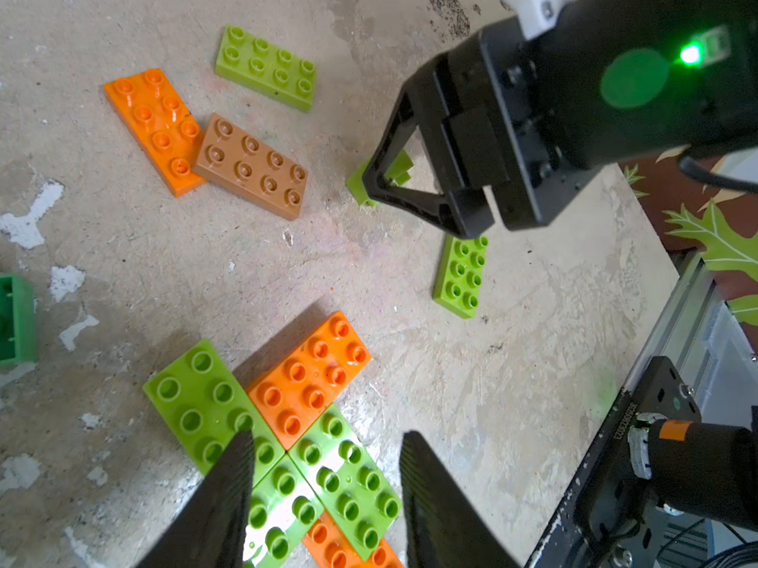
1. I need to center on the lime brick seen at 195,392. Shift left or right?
left
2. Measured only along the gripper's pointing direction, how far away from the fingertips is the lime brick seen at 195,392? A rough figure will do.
5 centimetres
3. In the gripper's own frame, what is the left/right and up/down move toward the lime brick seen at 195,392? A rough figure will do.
6 centimetres to the left, 3 centimetres down
